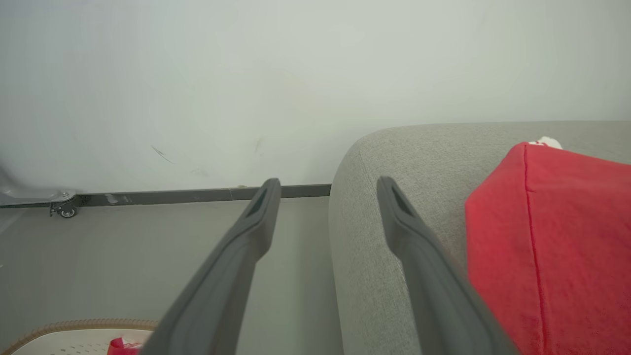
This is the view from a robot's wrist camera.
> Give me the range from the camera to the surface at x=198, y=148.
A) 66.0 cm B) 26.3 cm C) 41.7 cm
A)
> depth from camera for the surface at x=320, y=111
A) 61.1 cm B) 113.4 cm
A)
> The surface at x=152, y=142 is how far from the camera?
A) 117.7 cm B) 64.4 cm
B)
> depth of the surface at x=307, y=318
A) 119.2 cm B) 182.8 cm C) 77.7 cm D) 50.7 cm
D)
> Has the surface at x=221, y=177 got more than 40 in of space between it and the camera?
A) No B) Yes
A)
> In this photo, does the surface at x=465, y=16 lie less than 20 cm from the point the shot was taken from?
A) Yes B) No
B)
